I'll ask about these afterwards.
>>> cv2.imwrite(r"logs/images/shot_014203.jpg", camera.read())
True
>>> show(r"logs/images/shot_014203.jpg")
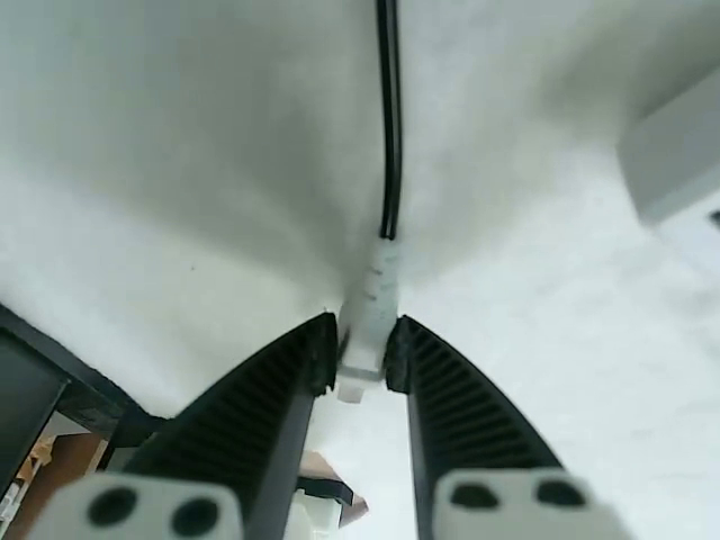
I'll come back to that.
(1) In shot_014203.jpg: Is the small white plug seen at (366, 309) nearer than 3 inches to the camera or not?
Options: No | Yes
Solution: No
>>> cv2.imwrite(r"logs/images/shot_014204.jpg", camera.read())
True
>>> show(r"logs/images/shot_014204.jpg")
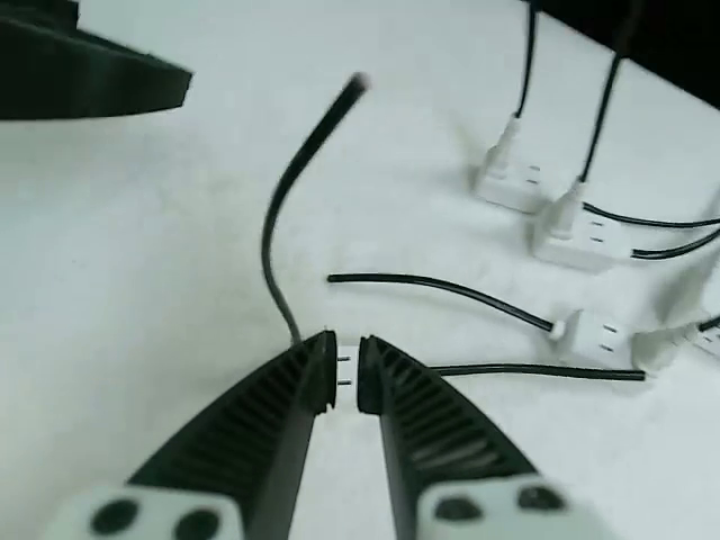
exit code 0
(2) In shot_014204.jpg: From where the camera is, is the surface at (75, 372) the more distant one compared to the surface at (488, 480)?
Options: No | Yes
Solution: Yes
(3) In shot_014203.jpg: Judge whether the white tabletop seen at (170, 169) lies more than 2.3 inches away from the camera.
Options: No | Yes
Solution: Yes
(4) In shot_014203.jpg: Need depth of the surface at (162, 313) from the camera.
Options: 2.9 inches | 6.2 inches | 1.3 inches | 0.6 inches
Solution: 6.2 inches
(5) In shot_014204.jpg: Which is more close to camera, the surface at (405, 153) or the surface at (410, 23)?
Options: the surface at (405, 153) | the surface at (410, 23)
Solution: the surface at (405, 153)
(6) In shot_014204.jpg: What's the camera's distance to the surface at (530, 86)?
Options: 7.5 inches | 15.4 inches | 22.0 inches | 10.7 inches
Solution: 15.4 inches
